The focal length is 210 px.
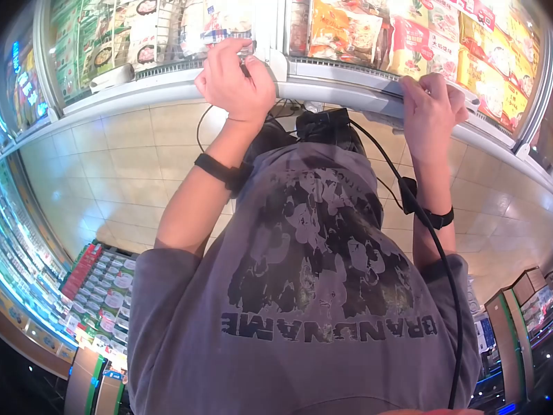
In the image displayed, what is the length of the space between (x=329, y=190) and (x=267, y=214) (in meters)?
0.136

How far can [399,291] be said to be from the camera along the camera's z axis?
7.88 inches

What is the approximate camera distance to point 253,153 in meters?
0.532

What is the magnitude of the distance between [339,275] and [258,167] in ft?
1.089

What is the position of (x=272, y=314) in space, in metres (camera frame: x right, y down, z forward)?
(-0.004, 0.098, 0.177)

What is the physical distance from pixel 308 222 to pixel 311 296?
107 mm

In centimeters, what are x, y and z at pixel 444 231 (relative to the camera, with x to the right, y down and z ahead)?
(26.5, 3.8, 25.6)

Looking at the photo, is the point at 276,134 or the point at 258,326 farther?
the point at 276,134

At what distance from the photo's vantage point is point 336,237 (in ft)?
0.915

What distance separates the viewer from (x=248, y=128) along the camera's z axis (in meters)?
0.302

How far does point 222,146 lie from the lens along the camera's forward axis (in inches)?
11.74

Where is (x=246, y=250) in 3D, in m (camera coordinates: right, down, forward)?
(-0.035, 0.050, 0.244)

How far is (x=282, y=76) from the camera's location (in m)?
0.267

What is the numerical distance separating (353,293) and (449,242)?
0.693 feet

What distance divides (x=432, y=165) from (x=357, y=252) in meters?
0.166

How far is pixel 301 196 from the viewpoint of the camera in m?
0.308

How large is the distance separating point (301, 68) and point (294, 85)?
33 mm

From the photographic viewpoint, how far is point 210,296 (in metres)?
0.202

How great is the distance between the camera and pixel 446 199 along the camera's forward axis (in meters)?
0.248
